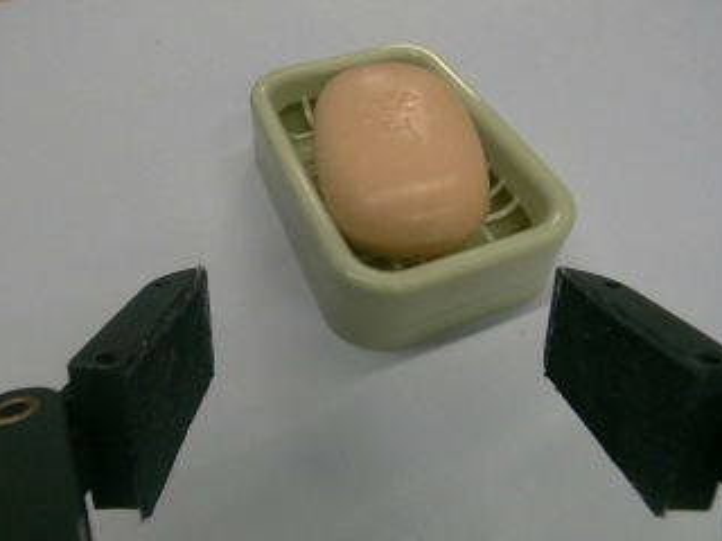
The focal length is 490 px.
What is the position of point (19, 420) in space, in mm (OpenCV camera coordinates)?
(-44, 19, 59)

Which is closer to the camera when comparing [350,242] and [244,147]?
[350,242]

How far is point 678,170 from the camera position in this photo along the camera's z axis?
219 millimetres

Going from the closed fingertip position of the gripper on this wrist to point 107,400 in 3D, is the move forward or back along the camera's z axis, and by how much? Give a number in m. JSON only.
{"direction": "back", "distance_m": 0.049}

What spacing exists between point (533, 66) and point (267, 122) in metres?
0.161

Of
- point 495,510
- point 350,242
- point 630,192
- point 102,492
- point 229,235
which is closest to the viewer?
point 102,492

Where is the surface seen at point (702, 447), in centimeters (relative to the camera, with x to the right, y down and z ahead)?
(4.7, 2.5, 7.1)

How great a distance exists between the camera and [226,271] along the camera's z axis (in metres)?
0.177

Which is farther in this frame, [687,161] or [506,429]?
[687,161]

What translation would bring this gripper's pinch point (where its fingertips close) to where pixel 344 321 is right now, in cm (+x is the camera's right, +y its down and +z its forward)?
(-0.8, 1.0, 4.3)

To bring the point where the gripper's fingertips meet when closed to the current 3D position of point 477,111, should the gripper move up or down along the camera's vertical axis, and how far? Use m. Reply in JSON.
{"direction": "up", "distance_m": 0.067}

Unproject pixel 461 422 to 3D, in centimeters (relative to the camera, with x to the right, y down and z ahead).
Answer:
(3.0, 4.5, 14.8)

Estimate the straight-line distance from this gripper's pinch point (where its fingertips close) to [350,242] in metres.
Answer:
0.045

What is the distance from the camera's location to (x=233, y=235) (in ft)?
0.615

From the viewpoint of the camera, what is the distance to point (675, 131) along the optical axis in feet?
0.771

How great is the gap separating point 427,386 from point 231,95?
0.576 ft

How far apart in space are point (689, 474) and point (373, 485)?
0.083 meters

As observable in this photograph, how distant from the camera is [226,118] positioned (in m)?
0.231

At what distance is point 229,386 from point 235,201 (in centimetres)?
8.1

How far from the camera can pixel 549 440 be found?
14.6cm

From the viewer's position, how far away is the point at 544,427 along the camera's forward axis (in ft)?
0.487

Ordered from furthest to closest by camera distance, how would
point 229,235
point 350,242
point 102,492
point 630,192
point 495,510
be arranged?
point 630,192, point 229,235, point 350,242, point 495,510, point 102,492

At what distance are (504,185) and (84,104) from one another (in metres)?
0.205

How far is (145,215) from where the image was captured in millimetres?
192

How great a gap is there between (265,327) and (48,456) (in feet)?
0.363

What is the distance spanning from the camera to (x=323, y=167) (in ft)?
0.527
